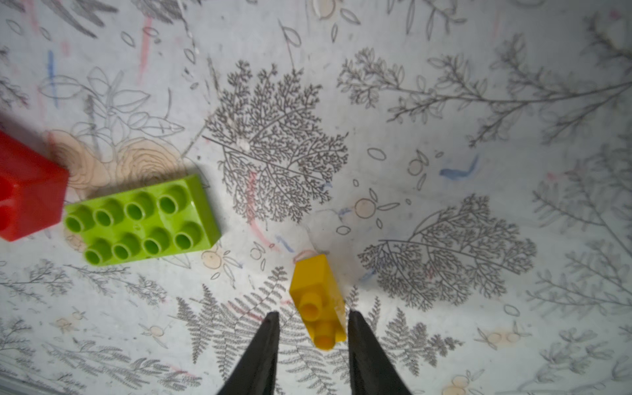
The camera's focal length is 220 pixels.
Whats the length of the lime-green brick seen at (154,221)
~0.065 meters
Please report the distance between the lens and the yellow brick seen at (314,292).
~0.091 meters
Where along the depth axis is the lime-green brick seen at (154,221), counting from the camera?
~0.099 meters
